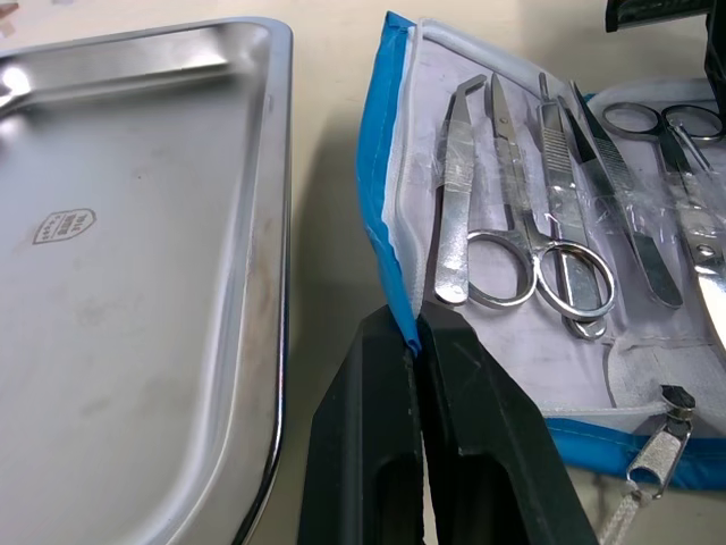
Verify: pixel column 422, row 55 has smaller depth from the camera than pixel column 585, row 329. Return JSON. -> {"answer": false}
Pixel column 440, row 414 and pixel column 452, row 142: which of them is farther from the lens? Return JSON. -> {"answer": "pixel column 452, row 142"}
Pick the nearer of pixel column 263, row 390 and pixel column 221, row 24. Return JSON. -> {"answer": "pixel column 263, row 390"}
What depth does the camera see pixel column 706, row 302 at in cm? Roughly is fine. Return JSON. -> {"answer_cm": 11}
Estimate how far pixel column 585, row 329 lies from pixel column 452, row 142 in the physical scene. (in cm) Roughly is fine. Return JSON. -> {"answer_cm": 7}
